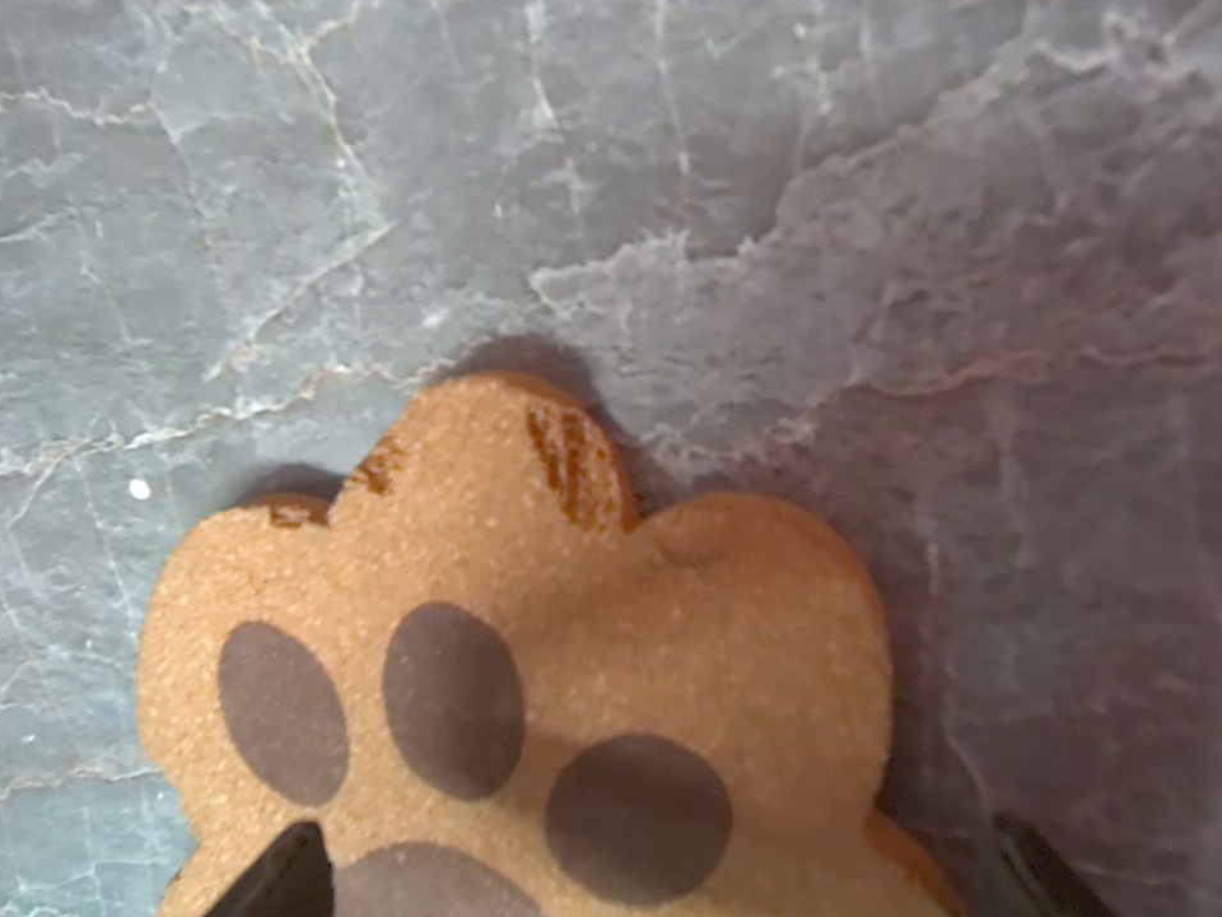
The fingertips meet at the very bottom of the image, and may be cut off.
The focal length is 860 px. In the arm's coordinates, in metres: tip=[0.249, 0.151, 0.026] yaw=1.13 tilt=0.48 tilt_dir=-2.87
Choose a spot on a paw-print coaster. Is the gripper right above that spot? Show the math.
Paw-print coaster: pixel (564, 704)
Where the gripper would land: (650, 831)
Error right in the image ≈ -0.011 m
Error up in the image ≈ 0.014 m
Image right, in the arm's axes = (cos(yaw), sin(yaw)) = (cos(1.13), sin(1.13)) = (0.427, 0.904)
Image up, in the arm's axes = (-sin(yaw), cos(yaw)) = (-0.904, 0.427)
Move = error right × image right + error up × image up = -0.011 × (0.427, 0.904) + 0.014 × (-0.904, 0.427) = (-0.017, -0.004) m
New position = tip + move = (0.249, 0.151) + (-0.017, -0.004) = (0.232, 0.147) m
Distance to move = √((-0.017)² + (-0.004)²) = 0.017 m
Lined up (within 0.02 m)? 0.017 < 0.02, so yes
